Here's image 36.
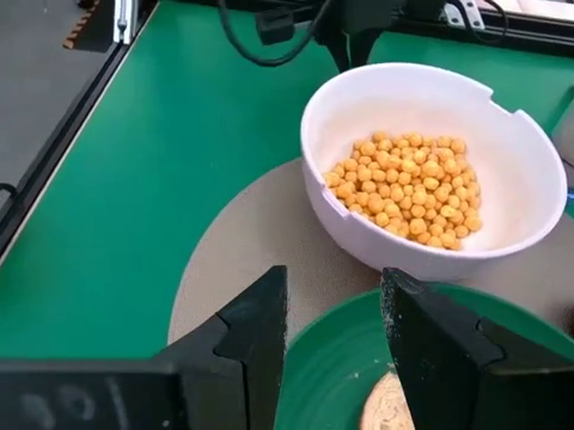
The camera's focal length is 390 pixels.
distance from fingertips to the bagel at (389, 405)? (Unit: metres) 0.16
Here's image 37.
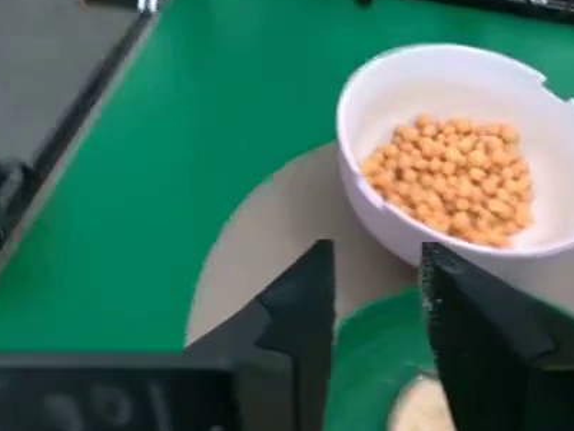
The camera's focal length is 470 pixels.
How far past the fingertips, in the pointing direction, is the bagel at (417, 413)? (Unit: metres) 0.10
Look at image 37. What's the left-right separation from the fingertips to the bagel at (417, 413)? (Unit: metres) right by 0.03
